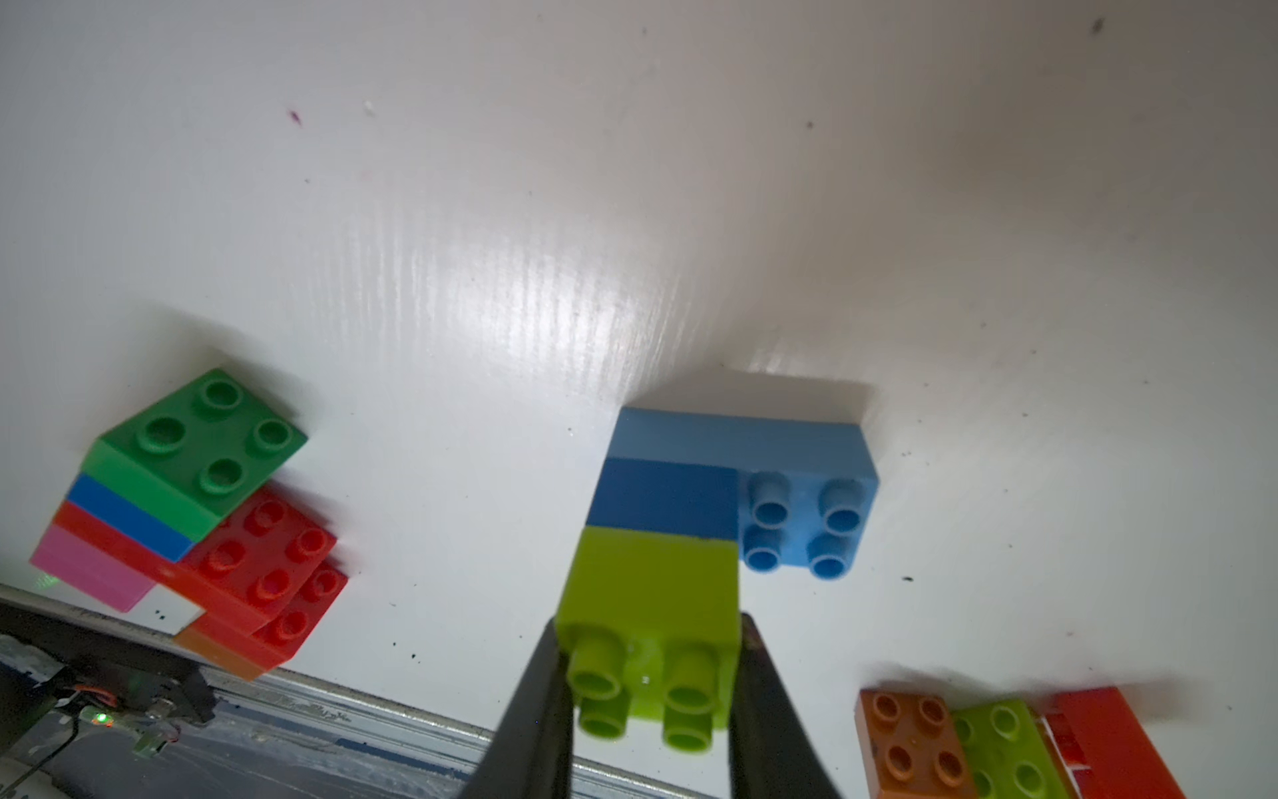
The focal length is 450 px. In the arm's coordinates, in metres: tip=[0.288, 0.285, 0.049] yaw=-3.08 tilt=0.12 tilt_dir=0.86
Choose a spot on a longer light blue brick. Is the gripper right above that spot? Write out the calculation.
Longer light blue brick: pixel (741, 433)
Going straight down, the gripper lands at: (662, 488)
Error right in the picture ~ 0.020 m
Error up in the picture ~ 0.026 m
Picture right, in the arm's axes = (cos(yaw), sin(yaw)) = (cos(-3.08), sin(-3.08)) = (-0.998, -0.062)
Picture up, in the arm's axes = (-sin(yaw), cos(yaw)) = (0.062, -0.998)
Move = error right * picture right + error up * picture up = 0.020 * (-0.998, -0.062) + 0.026 * (0.062, -0.998) = (-0.018, -0.027) m
Target = tip + move = (0.288, 0.285) + (-0.018, -0.027) = (0.270, 0.258) m
Distance to move = sqrt((-0.018)**2 + (-0.027)**2) = 0.032 m
Lined up (within 0.02 m)? 0.032 >= 0.02, so no
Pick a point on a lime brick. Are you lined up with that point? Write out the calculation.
Lime brick: pixel (649, 587)
Going straight down, the gripper lands at: (662, 488)
Error right in the picture ~ 0.000 m
Error up in the picture ~ 0.024 m (measured in the arm's xy plane; from this camera angle, the point appears below the landing spot)
Picture right, in the arm's axes = (cos(yaw), sin(yaw)) = (cos(-3.08), sin(-3.08)) = (-0.998, -0.062)
Picture up, in the arm's axes = (-sin(yaw), cos(yaw)) = (0.062, -0.998)
Move = error right * picture right + error up * picture up = 0.000 * (-0.998, -0.062) + 0.024 * (0.062, -0.998) = (0.001, -0.024) m
Target = tip + move = (0.288, 0.285) + (0.001, -0.024) = (0.289, 0.261) m
Distance to move = sqrt(0.001**2 + (-0.024)**2) = 0.024 m
Lined up (within 0.02 m)? 0.024 >= 0.02, so no
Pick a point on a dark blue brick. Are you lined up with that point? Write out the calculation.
Dark blue brick: pixel (663, 498)
Going straight down, the gripper lands at: (662, 488)
Error right in the picture ~ 0.002 m
Error up in the picture ~ 0.025 m (measured in the arm's xy plane; from this camera angle, the point appears below the landing spot)
Picture right, in the arm's axes = (cos(yaw), sin(yaw)) = (cos(-3.08), sin(-3.08)) = (-0.998, -0.062)
Picture up, in the arm's axes = (-sin(yaw), cos(yaw)) = (0.062, -0.998)
Move = error right * picture right + error up * picture up = 0.002 * (-0.998, -0.062) + 0.025 * (0.062, -0.998) = (0.000, -0.025) m
Target = tip + move = (0.288, 0.285) + (0.000, -0.025) = (0.288, 0.260) m
Distance to move = sqrt(0.000**2 + (-0.025)**2) = 0.025 m
Lined up (within 0.02 m)? 0.025 >= 0.02, so no
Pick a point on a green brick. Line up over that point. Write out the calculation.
Green brick: pixel (201, 443)
Going straight down, the gripper lands at: (662, 488)
Error right in the picture ~ -0.125 m
Error up in the picture ~ 0.019 m
Picture right, in the arm's axes = (cos(yaw), sin(yaw)) = (cos(-3.08), sin(-3.08)) = (-0.998, -0.062)
Picture up, in the arm's axes = (-sin(yaw), cos(yaw)) = (0.062, -0.998)
Move = error right * picture right + error up * picture up = -0.125 * (-0.998, -0.062) + 0.019 * (0.062, -0.998) = (0.126, -0.011) m
Target = tip + move = (0.288, 0.285) + (0.126, -0.011) = (0.414, 0.274) m
Distance to move = sqrt(0.126**2 + (-0.011)**2) = 0.126 m
Already lined up (within 0.02 m)? 0.126 >= 0.02, so no
